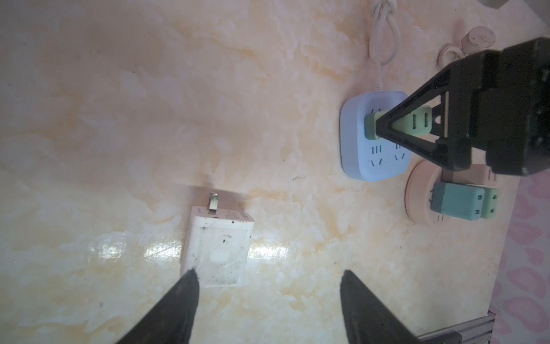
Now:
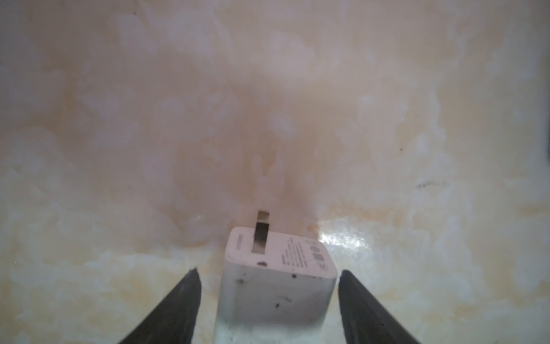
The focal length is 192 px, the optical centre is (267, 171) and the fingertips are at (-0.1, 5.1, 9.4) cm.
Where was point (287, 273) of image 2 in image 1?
[229, 220]
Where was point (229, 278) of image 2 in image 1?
[196, 227]
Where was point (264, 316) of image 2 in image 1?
[216, 248]
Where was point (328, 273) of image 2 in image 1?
[250, 220]
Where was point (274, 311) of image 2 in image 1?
[222, 244]
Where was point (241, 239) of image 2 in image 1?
[200, 210]
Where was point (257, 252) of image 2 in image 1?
[212, 214]
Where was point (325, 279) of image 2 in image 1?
[249, 222]
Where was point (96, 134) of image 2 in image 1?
[91, 143]
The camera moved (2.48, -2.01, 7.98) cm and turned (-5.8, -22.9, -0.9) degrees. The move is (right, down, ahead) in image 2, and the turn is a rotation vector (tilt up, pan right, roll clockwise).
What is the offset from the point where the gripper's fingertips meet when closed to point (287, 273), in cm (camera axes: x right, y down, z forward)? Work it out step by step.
Same point in image 1: (229, 220)
Lens distortion: small
Without the rotation = (229, 220) rotated by (5.8, 22.9, 0.9) degrees = (306, 200)
Disparity in y = 200 − 273 = -73 px
Pixels from centre = 200 − 171 = 29 px
Depth = (focal length × move down − pixels from centre × move ahead) / disparity = (192 × (-2.01) − 29 × 7.98) / (-73) = (-385.92 − 231.42) / (-73) = -617.34 / (-73) = 8.5 cm
Right of the camera ≈ 0.9 cm
Down from the camera ≈ 4.2 cm
Offset = (right, down, depth) − fingertips = (0.9, 4.2, 8.5) − (-0.1, 5.1, 9.4) = (1.0, -0.9, -0.9) cm
Is that point where the fingertips would close? maybe
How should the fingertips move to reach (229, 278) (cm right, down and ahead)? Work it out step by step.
Same point in image 1: (196, 227)
Lens distortion: small
Without the rotation = (196, 227) rotated by (5.8, 22.9, 0.9) degrees = (276, 203)
Disparity in y = 203 − 278 = -75 px
Pixels from centre = 203 − 171 = 32 px
Depth = (focal length × move down − pixels from centre × move ahead) / disparity = (192 × (-2.01) − 32 × 7.98) / (-75) = (-385.92 − 255.36) / (-75) = -641.28 / (-75) = 8.6 cm
Right of the camera ≈ -1.7 cm
Down from the camera ≈ 4.4 cm
Offset = (right, down, depth) − fingertips = (-1.7, 4.4, 8.6) − (-0.1, 5.1, 9.4) = (-1.6, -0.7, -0.8) cm
Is that point where the fingertips would close? yes
